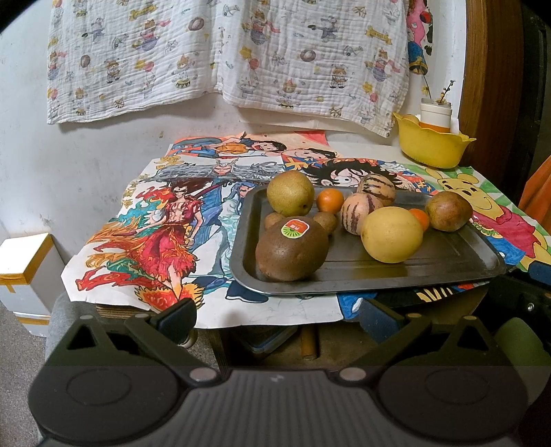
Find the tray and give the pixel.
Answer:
[396,272]

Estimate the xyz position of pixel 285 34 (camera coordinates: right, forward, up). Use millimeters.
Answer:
(16, 435, 456)

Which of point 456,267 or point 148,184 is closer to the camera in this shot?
point 456,267

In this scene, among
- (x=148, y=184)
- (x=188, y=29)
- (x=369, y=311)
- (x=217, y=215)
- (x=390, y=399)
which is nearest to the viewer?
(x=390, y=399)

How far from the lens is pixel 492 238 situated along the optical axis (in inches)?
9.87

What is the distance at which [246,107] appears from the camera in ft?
1.64

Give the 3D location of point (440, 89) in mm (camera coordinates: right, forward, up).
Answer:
(478, 541, 439)

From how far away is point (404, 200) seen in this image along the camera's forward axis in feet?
1.16

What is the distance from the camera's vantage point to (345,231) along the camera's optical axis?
28.4 centimetres

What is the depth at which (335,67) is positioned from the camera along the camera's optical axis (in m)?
0.49

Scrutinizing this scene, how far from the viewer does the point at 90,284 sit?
17.2 cm

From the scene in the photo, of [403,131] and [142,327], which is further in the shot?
[403,131]

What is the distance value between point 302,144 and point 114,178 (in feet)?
1.72

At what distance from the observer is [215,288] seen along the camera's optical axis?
204mm

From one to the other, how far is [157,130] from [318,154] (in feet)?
1.32

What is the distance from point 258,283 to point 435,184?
42.5 centimetres

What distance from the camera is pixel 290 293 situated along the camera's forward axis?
0.19 m

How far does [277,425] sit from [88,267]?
0.23 meters
